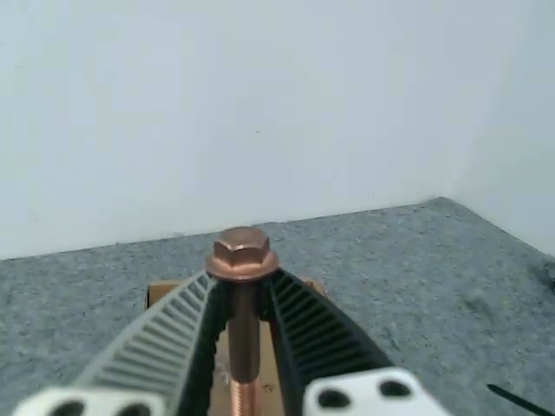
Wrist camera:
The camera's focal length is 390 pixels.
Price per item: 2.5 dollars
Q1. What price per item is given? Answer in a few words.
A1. 2.5 dollars

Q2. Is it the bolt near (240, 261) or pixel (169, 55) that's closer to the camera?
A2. the bolt near (240, 261)

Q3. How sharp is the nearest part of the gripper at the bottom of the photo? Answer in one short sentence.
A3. The nearest part of the gripper looks blurry and out of focus.

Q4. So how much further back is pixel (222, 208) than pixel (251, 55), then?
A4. about 11.4 cm

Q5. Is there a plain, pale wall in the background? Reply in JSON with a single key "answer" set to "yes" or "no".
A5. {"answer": "yes"}

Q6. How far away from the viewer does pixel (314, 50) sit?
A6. about 49.7 cm

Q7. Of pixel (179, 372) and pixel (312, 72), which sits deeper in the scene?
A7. pixel (312, 72)

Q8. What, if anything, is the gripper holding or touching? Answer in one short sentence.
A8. The gripper is holding a copper-coloured bolt between its fingers.

